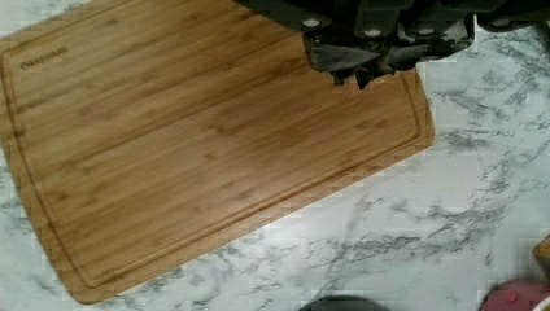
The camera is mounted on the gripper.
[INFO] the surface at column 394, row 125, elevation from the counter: 1.8cm
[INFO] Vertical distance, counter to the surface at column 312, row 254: 0.0cm
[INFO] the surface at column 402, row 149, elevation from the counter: 1.6cm
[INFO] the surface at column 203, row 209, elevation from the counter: 1.6cm
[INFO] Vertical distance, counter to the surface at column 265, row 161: 1.7cm
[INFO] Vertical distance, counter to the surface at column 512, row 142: 0.0cm
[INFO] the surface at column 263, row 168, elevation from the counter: 1.7cm
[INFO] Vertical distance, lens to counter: 42.7cm
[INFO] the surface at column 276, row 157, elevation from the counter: 1.7cm
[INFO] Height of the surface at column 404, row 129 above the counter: 1.8cm
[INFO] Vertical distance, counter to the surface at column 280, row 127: 1.6cm
